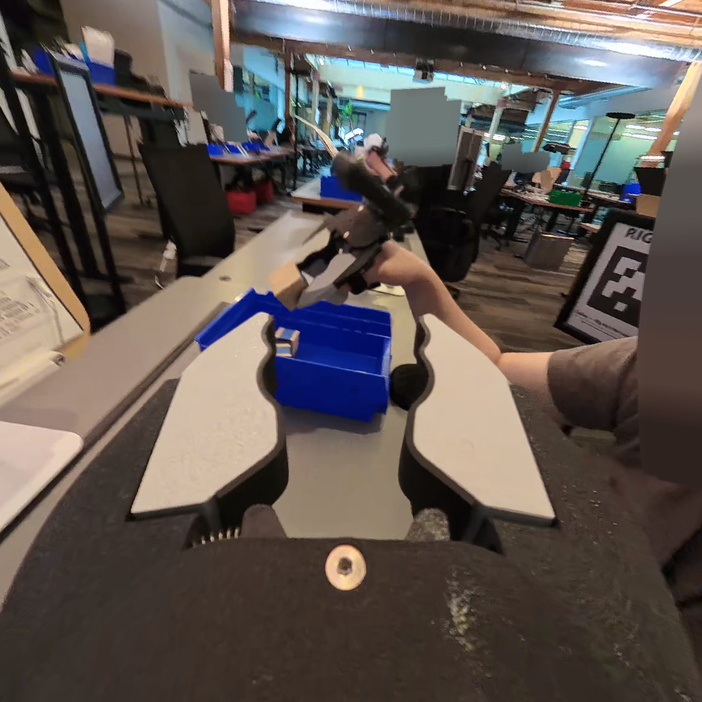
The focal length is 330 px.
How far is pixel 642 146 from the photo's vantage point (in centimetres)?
489.4

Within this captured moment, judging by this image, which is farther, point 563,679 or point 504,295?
point 504,295

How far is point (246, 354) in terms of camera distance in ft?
0.331

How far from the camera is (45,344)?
0.346 metres

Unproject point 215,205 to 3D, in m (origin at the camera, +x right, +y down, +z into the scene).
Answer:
(-0.654, -0.703, 1.558)

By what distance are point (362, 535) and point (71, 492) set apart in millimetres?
369

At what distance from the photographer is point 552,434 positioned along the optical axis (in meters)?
0.078

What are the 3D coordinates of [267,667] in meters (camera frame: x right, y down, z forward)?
(-0.010, 0.038, 0.042)

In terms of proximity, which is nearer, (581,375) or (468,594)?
(468,594)

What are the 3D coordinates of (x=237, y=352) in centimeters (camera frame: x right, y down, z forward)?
(-3.5, 0.1, 10.1)

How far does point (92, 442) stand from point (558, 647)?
1.766ft

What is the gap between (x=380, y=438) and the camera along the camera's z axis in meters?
0.503

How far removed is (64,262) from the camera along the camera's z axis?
170.0cm

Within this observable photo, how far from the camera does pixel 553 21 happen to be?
4.279 meters

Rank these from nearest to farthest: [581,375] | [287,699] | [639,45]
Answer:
[287,699] → [581,375] → [639,45]

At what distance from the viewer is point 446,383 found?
92 millimetres

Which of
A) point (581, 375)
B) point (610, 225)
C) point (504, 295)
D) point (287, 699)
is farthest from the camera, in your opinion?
point (504, 295)

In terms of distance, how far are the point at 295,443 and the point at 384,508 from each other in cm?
14.8

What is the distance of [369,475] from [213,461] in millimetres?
404

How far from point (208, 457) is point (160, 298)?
0.831 meters

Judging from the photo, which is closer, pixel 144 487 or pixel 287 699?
pixel 287 699

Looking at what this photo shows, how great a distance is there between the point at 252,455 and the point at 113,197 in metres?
1.140

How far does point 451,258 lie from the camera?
2187 millimetres
